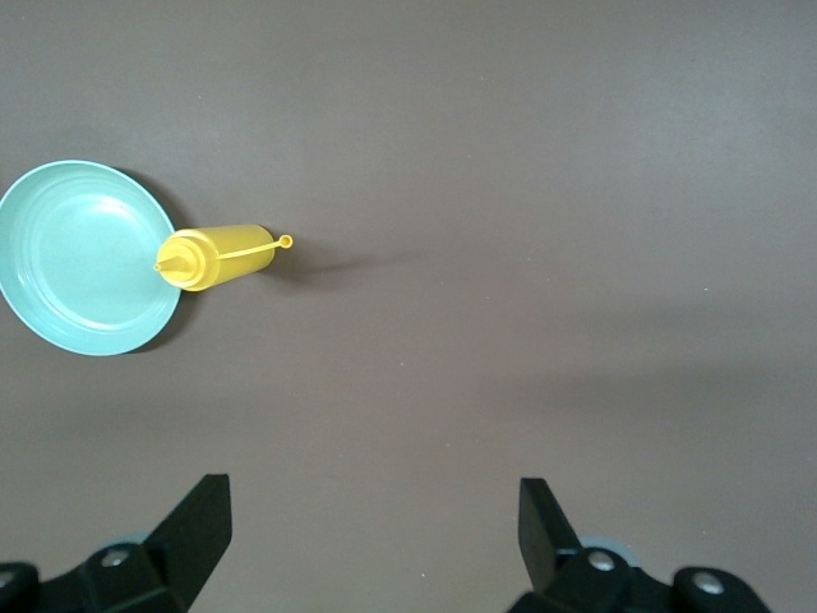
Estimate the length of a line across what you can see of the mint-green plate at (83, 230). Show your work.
Actual size: about 19.7 cm
Edge pixels: (89, 162), (89, 354)
Size in pixels = 354 - 162 = 192 px
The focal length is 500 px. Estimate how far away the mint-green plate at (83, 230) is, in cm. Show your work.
Depth = focal length * actual size / size in pixels = 500 * 19.7 / 192 = 51.3 cm
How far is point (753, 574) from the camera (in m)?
0.56
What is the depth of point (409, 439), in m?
0.55
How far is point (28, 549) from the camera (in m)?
0.60
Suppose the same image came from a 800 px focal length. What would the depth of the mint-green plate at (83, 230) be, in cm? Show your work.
Depth = focal length * actual size / size in pixels = 800 * 19.7 / 192 = 82.1 cm
